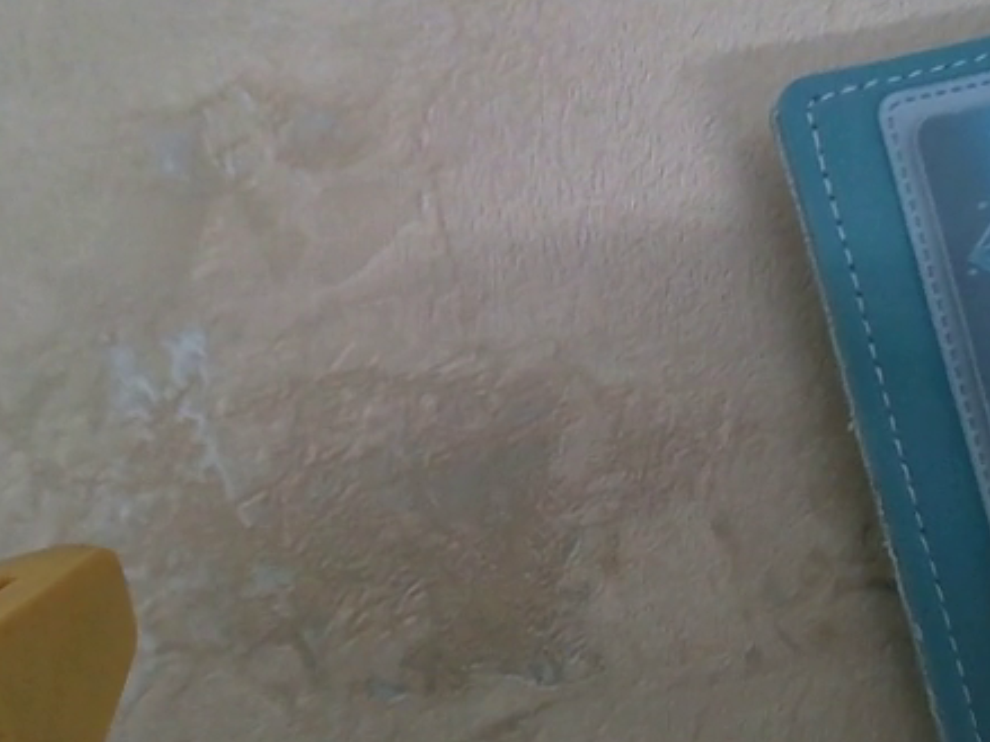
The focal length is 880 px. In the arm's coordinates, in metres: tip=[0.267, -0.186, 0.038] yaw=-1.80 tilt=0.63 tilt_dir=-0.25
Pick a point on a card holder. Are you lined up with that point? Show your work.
Card holder: at (851, 305)
Going straight down, the gripper lands at: (551, 544)
Offset right in the picture ≈ 0.037 m
Offset up in the picture ≈ 0.031 m
Picture right, in the arm's axes = (cos(yaw), sin(yaw)) = (cos(-1.80), sin(-1.80)) = (-0.227, -0.974)
Picture up, in the arm's axes = (-sin(yaw), cos(yaw)) = (0.974, -0.227)
Move = offset right * picture right + offset up * picture up = 0.037 * (-0.227, -0.974) + 0.031 * (0.974, -0.227) = (0.022, -0.043) m
Goal = tip + move = (0.267, -0.186) + (0.022, -0.043) = (0.289, -0.229) m
Distance to move = sqrt(0.022^2 + (-0.043)^2) = 0.048 m
Lined up (within 0.02 m)? 0.048 >= 0.02, so no
